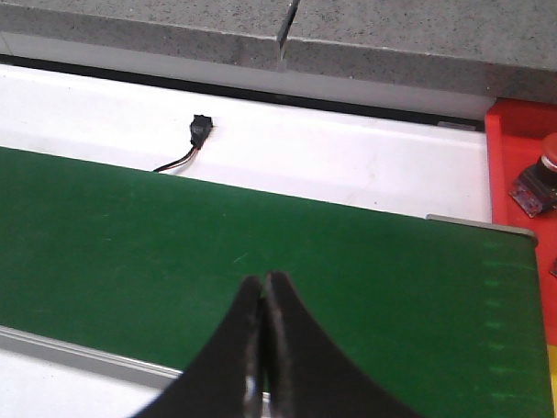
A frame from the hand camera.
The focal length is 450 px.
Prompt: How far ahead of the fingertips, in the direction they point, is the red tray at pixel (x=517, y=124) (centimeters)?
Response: Approximately 36.0 cm

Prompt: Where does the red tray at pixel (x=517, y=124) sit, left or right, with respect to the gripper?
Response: Right

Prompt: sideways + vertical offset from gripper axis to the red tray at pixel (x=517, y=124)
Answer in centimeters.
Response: 25.5 cm right, 3.2 cm down

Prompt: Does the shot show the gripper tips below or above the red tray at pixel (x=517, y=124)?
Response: Below

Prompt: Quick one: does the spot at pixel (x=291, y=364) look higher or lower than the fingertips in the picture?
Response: Lower

